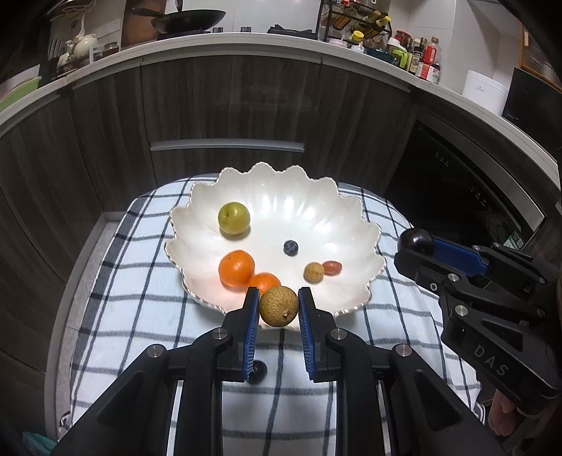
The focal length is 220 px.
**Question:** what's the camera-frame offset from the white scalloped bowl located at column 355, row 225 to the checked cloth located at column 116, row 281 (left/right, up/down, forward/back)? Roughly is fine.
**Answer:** left by 348 mm, down by 81 mm and back by 77 mm

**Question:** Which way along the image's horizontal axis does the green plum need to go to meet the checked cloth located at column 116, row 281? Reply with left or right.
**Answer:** left

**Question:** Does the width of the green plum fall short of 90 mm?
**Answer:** yes

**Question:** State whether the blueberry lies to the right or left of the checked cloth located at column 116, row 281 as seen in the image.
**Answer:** right

